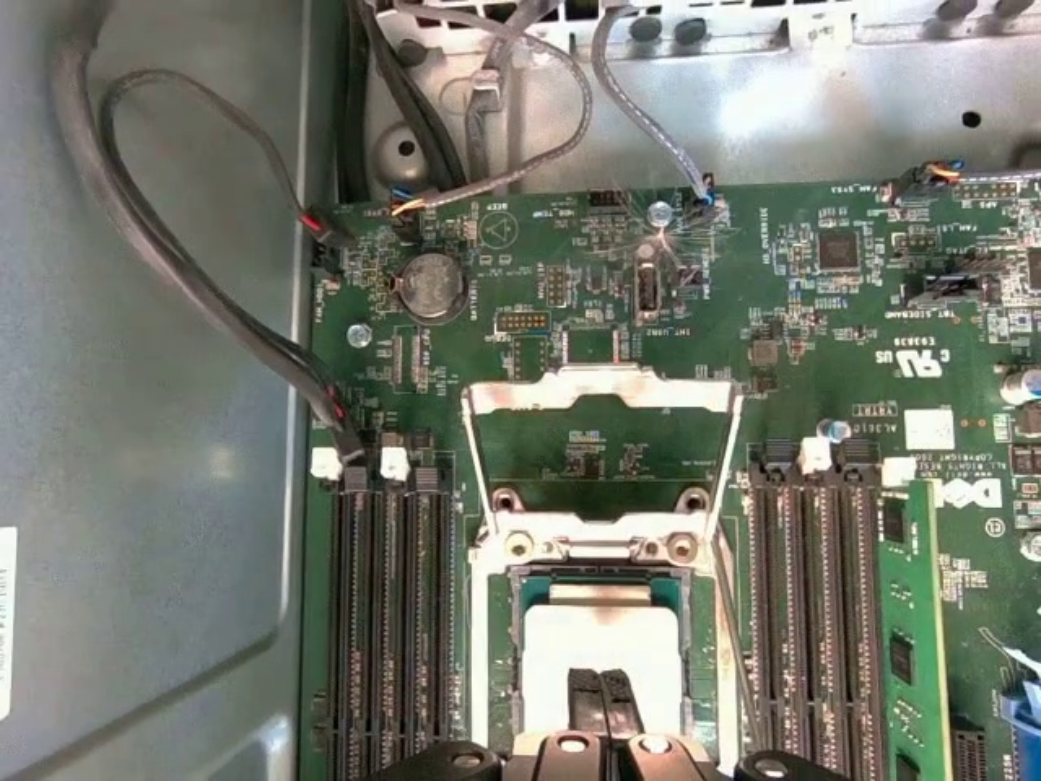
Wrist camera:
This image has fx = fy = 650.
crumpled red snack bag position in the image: can't see any crumpled red snack bag
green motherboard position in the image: (x=846, y=326)
